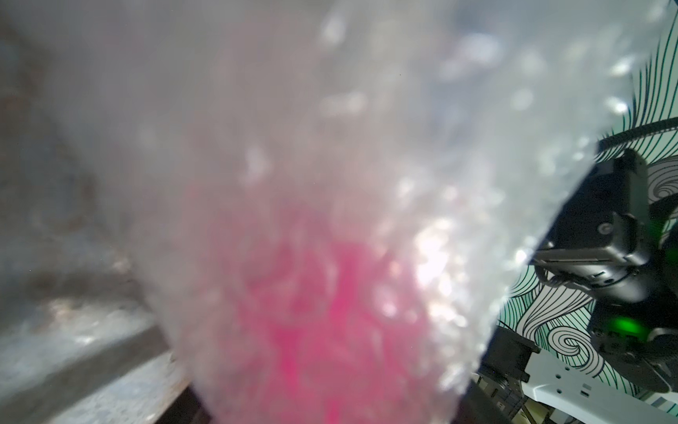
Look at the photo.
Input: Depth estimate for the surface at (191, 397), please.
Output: 0.07m
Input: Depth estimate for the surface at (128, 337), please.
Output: 0.08m
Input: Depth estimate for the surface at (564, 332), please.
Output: 0.67m
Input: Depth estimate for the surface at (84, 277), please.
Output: 0.06m
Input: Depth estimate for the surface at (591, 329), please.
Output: 0.24m
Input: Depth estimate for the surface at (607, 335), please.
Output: 0.23m
